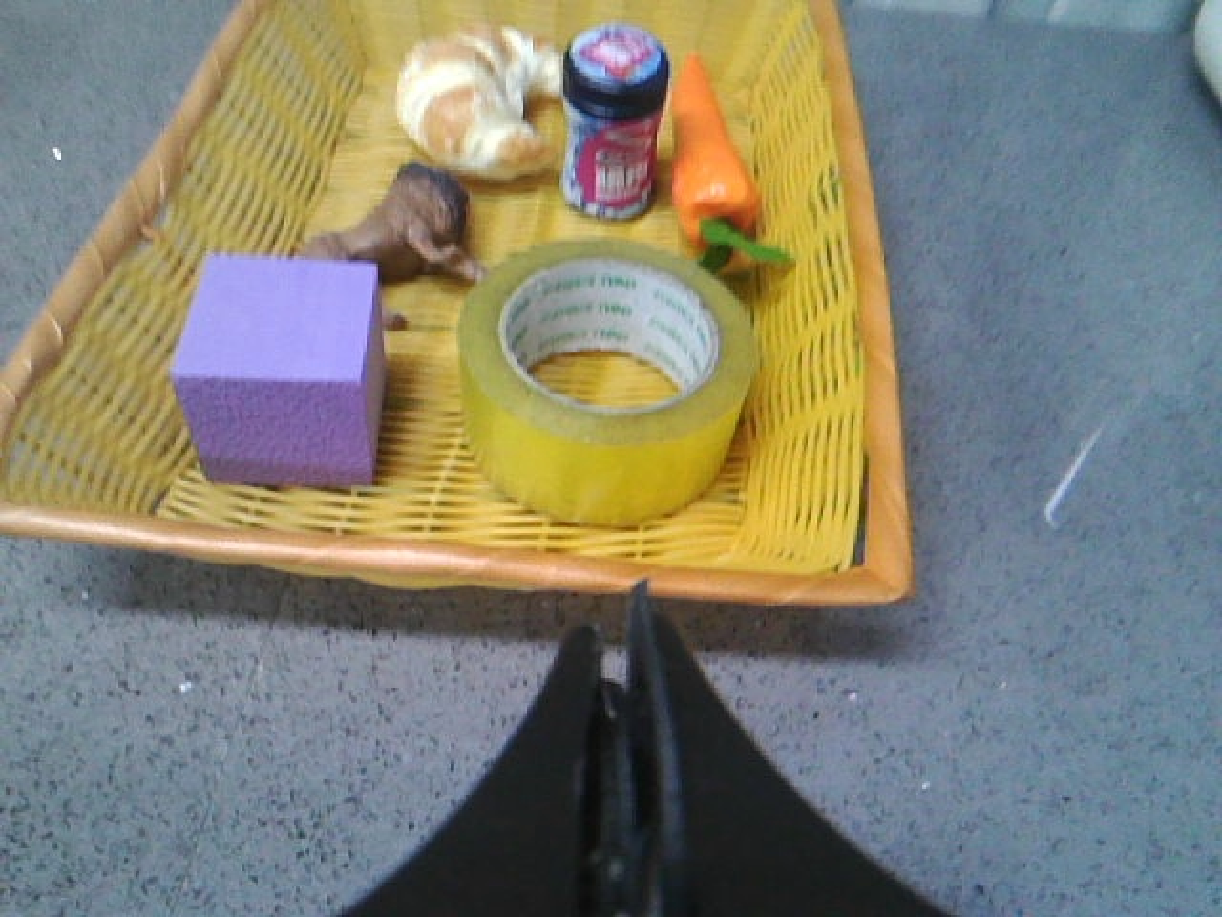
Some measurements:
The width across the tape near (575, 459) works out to 10.2 centimeters.
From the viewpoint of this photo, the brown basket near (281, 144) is 45.1 centimeters away.
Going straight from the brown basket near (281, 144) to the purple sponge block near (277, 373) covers 19.3 centimeters.
